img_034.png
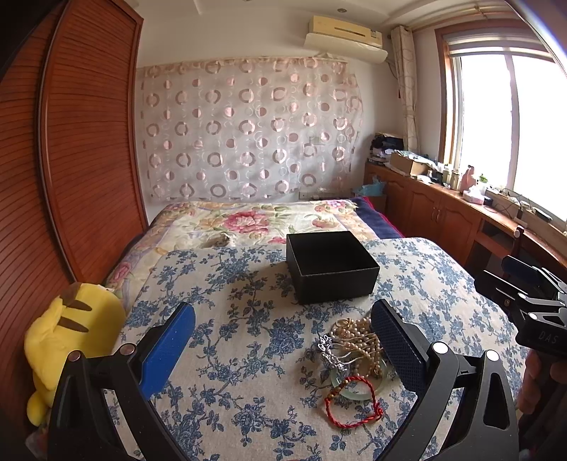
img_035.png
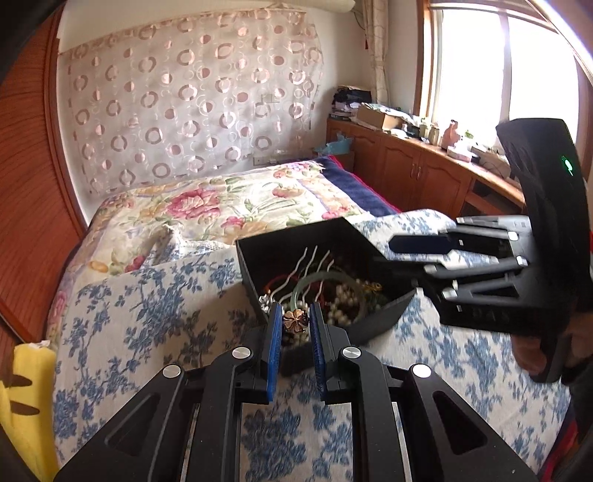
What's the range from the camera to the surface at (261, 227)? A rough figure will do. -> Approximately 0.8 metres
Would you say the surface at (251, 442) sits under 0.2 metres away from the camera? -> Yes
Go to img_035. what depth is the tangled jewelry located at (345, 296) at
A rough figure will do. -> Approximately 0.2 metres
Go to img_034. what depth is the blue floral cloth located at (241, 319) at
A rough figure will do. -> Approximately 0.3 metres
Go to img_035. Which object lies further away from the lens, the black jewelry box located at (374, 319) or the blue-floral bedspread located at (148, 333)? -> The blue-floral bedspread
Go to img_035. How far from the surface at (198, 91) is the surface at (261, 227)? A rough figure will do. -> Approximately 1.5 metres
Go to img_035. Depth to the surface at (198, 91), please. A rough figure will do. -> Approximately 1.4 metres
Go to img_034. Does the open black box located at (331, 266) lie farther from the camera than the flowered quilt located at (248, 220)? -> No
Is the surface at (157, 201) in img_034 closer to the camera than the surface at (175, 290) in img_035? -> No
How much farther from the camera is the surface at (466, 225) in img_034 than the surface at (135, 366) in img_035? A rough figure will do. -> 0.9 metres
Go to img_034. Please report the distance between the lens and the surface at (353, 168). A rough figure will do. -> Approximately 2.2 metres
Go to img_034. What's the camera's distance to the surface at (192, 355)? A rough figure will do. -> Approximately 0.2 metres
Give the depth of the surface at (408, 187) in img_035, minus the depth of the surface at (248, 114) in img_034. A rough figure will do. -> -0.4 metres
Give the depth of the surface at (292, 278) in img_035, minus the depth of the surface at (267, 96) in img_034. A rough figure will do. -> -1.5 metres
